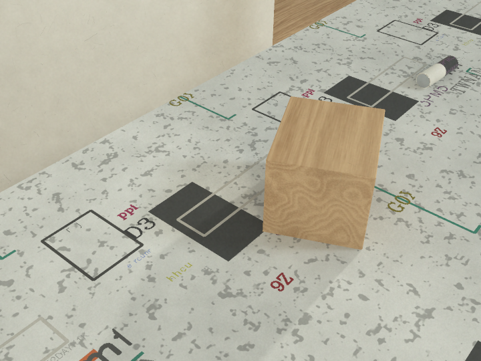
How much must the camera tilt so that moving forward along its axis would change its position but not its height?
38 deg
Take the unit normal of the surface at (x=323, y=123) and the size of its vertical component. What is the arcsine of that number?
90 deg
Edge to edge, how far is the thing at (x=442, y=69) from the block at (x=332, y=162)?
14.6 cm
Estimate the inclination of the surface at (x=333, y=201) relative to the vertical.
0 deg
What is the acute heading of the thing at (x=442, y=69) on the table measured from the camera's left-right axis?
45 deg
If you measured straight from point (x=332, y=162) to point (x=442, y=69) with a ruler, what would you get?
24.4 cm
